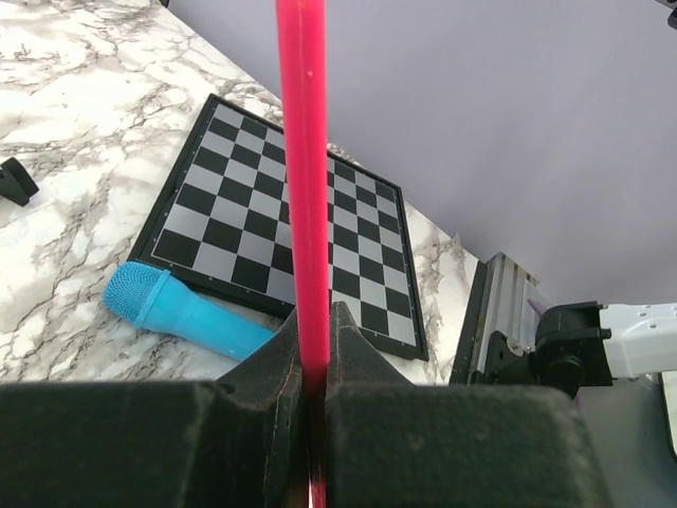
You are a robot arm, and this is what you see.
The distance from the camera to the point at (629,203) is six hundred twenty millimetres.
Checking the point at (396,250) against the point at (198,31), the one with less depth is the point at (396,250).
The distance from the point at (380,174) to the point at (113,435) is seven hundred forty-eight millimetres.
